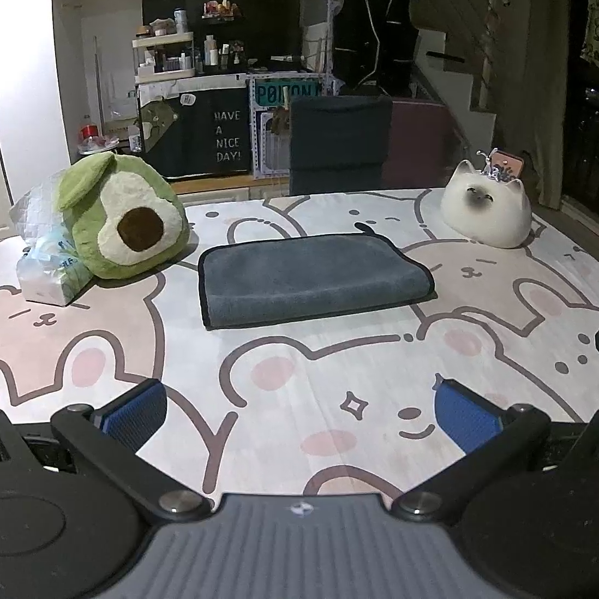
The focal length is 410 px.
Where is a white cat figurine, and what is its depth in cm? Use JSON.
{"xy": [487, 211], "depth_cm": 62.7}
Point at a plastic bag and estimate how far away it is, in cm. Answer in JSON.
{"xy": [51, 275], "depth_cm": 47.4}
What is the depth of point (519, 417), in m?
0.088
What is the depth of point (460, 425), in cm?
11.9
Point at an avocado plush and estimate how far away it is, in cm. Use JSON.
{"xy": [127, 223], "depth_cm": 52.3}
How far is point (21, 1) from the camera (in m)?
1.295
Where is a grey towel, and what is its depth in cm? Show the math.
Location: (263, 282)
Edges: (199, 289), (413, 260)
Apparent size = √((413 - 199)² + (289 - 260)²) = 216 px
True size ≈ 29.6 cm
Distance from the camera = focal length · true size / apparent size = 410 · 29.6 / 216 = 56.2 cm
